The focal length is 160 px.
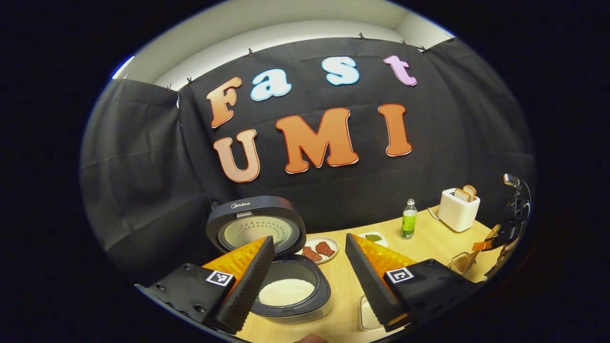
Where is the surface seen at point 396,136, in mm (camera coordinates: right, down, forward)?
(449, -208, 622)

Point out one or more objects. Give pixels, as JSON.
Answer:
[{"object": "dark rice cooker", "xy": [290, 290]}]

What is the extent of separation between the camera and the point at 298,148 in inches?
27.70

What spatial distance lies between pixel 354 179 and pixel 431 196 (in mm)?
477

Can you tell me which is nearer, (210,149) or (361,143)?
(361,143)

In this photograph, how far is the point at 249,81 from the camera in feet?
2.258

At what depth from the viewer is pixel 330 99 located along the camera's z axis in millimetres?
635

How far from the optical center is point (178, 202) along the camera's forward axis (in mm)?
623

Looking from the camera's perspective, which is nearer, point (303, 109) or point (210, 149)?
point (303, 109)

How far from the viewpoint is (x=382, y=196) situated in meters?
0.683

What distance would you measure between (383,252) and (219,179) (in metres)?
0.971

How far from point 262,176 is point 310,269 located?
57.6cm

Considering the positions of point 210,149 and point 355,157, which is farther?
point 210,149

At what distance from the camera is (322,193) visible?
29.24 inches

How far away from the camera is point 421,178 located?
0.620m

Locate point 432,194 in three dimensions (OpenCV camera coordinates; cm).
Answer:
(70.9, 12.7, 61.1)

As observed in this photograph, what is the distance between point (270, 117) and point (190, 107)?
69.6 cm

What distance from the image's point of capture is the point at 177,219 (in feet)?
1.876
